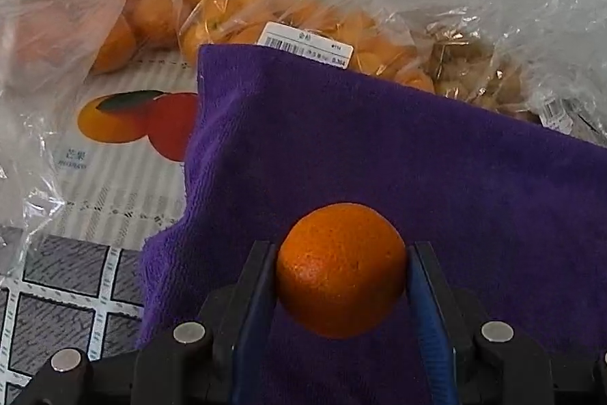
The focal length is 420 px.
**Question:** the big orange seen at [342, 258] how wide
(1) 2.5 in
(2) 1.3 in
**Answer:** 2

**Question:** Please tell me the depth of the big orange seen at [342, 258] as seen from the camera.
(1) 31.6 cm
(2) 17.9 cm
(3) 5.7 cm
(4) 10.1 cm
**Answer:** 4

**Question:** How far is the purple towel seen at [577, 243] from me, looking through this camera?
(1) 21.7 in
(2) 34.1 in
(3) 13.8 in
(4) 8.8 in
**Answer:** 4

